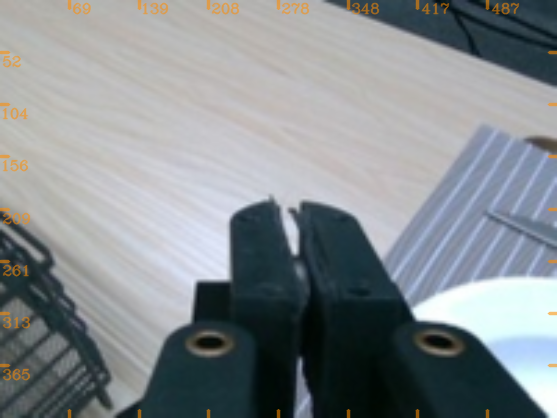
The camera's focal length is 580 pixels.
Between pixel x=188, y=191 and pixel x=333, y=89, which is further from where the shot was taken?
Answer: pixel x=333, y=89
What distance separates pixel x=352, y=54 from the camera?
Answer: 503 mm
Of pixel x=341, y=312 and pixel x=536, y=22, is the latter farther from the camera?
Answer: yes
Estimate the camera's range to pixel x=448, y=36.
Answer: 1595 mm
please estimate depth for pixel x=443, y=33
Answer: 1601 mm
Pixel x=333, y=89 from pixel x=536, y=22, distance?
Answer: 1397 mm
